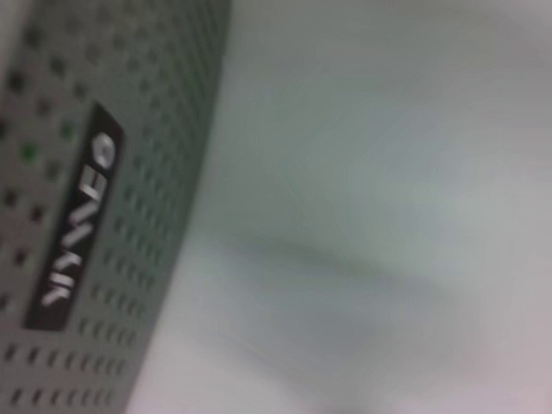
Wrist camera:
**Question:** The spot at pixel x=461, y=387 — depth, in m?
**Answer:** The spot at pixel x=461, y=387 sits about 0.210m away.

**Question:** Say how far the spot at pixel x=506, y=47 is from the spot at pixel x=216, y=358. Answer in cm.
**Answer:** Somewhere around 19.6cm.

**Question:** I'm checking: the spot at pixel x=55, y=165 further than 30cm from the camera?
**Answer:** No.

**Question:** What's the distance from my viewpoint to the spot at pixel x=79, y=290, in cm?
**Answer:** Roughly 14.5cm from the viewpoint.

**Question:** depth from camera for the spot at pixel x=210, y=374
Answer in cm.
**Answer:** 21.8cm or so.

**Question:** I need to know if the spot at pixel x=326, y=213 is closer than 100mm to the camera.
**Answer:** No.

